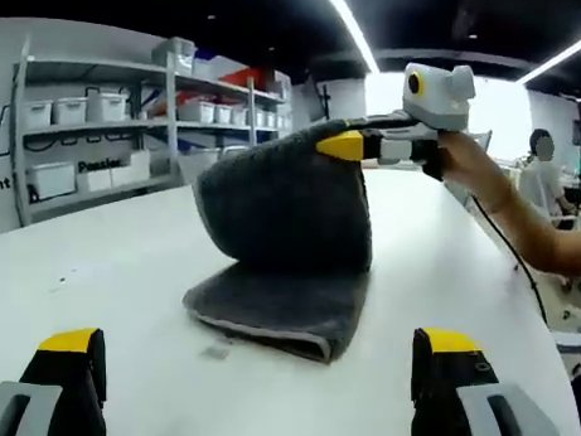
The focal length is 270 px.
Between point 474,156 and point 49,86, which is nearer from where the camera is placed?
point 474,156

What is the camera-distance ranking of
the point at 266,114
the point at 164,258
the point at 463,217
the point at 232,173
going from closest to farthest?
the point at 232,173
the point at 164,258
the point at 463,217
the point at 266,114

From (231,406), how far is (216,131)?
408.2 cm

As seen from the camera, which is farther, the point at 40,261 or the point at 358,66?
the point at 358,66

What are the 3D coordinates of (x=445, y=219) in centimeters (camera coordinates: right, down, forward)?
(37.4, 0.5, 56.6)

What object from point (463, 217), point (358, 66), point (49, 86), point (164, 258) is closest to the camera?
point (164, 258)

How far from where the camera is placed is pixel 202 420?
0.125m

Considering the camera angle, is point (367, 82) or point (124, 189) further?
point (367, 82)

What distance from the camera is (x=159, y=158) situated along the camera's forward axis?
8.219 feet

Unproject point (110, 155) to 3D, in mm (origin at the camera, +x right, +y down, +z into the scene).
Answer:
(-1892, -673, 2317)

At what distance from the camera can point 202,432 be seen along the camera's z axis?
0.115 meters

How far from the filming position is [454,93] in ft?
0.738

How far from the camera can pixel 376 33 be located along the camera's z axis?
12.899 ft

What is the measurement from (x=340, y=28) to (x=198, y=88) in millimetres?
2605

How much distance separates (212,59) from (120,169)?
108.89 inches

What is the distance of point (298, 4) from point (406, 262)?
380.5 centimetres

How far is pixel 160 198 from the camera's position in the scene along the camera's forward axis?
95.0cm

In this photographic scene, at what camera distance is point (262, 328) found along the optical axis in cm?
20.5

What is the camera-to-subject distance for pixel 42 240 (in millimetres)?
440

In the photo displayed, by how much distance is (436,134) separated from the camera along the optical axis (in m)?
0.248

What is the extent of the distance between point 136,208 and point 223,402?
0.797m

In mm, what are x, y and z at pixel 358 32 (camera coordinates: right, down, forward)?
(1061, -2622, 3065)

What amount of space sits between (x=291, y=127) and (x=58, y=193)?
457.3 centimetres
